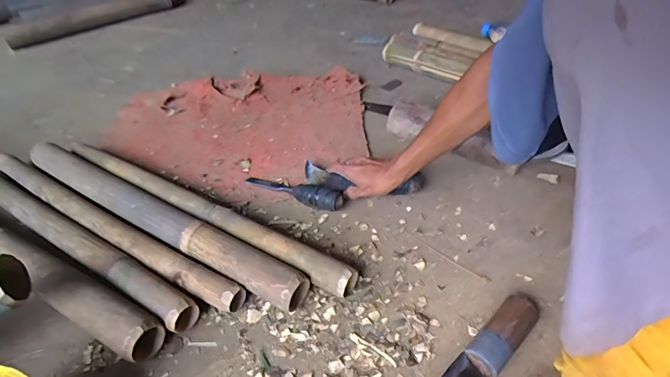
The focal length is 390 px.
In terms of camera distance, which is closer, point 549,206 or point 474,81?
point 474,81

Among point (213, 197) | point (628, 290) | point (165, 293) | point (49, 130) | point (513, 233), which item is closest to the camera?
point (628, 290)

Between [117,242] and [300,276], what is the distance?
0.298m

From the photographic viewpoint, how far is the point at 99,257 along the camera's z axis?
1.835ft

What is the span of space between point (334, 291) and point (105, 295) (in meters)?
0.291

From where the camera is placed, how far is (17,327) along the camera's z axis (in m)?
0.536

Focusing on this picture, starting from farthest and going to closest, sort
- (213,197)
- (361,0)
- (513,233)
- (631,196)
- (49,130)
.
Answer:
(361,0), (49,130), (213,197), (513,233), (631,196)

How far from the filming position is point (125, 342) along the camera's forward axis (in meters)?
0.448

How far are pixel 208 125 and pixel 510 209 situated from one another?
0.639 metres

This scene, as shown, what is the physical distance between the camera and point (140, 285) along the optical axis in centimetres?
51.0

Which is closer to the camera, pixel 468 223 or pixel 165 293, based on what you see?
pixel 165 293

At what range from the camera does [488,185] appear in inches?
25.91

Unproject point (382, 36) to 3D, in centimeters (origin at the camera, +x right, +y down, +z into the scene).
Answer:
(13.1, -41.9, 106.9)

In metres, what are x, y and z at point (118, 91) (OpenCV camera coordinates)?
(-0.638, -0.286, 1.145)

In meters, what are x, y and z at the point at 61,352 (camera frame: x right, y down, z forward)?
(-0.350, 0.210, 0.497)

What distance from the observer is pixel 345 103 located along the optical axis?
86.6 centimetres

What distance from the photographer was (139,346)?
0.458 m

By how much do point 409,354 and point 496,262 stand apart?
189 millimetres

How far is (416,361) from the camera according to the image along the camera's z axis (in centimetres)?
45.8

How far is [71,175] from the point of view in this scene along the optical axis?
707mm

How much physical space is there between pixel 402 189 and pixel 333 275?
19.8cm

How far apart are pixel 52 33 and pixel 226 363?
165.9 cm

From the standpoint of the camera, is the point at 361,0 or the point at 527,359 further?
the point at 361,0
